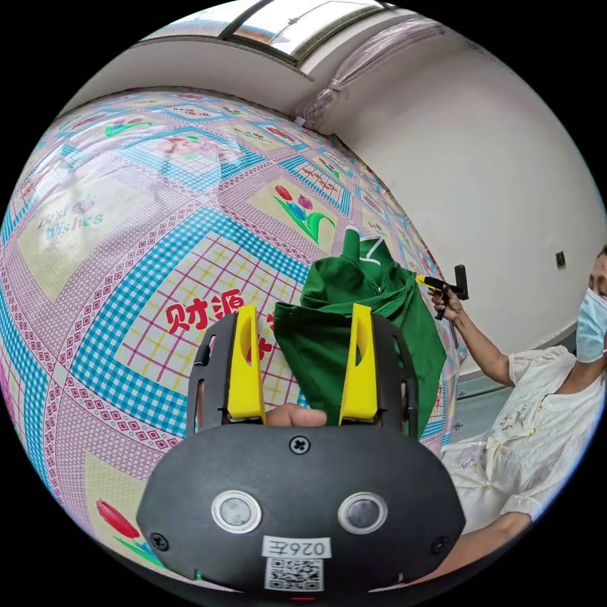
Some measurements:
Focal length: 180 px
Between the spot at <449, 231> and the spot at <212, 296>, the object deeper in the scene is the spot at <449, 231>.
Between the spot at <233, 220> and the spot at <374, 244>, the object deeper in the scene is the spot at <374, 244>.
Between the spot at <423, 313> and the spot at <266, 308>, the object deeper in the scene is the spot at <423, 313>.
